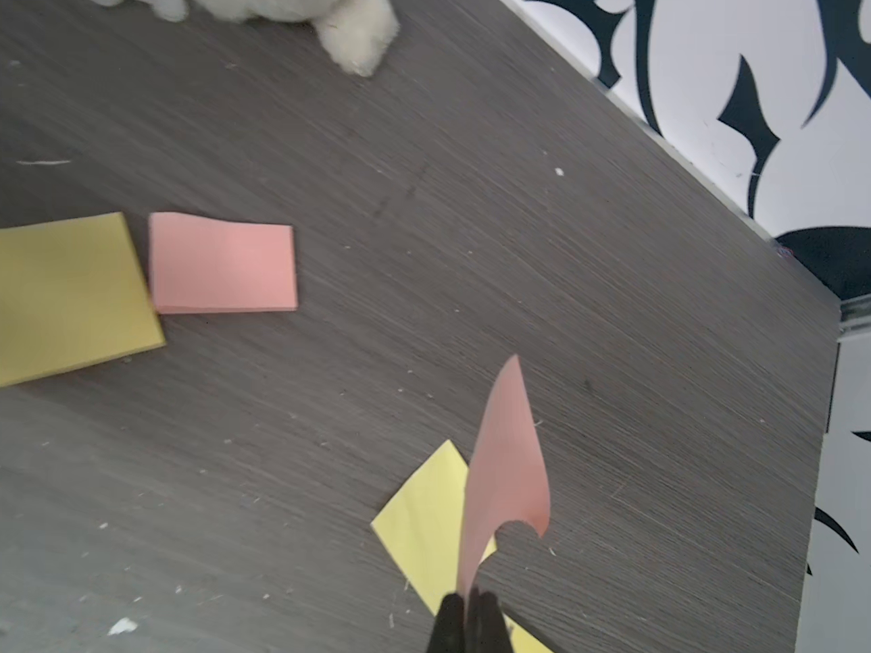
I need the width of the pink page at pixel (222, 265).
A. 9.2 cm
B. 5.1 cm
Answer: B.
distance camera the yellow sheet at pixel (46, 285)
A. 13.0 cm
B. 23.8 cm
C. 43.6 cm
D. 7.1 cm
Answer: B.
